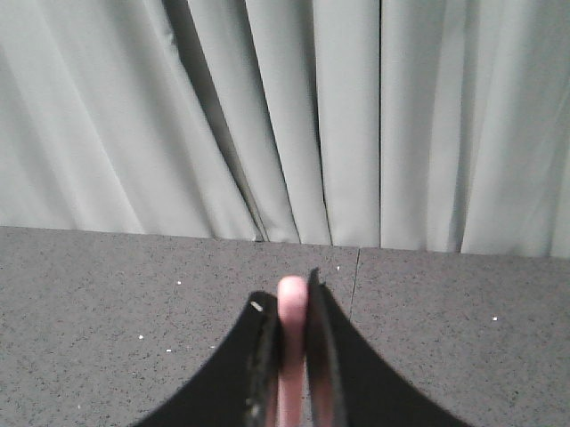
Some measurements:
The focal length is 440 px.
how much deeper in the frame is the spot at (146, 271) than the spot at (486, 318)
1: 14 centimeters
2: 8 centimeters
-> 1
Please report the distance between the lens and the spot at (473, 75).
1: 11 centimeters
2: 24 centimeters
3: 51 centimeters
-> 3
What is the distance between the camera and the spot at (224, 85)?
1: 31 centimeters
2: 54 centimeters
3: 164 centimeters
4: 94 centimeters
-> 2
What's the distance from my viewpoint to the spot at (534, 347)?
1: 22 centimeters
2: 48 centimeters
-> 2
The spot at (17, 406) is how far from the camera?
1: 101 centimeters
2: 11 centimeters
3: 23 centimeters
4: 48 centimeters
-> 4
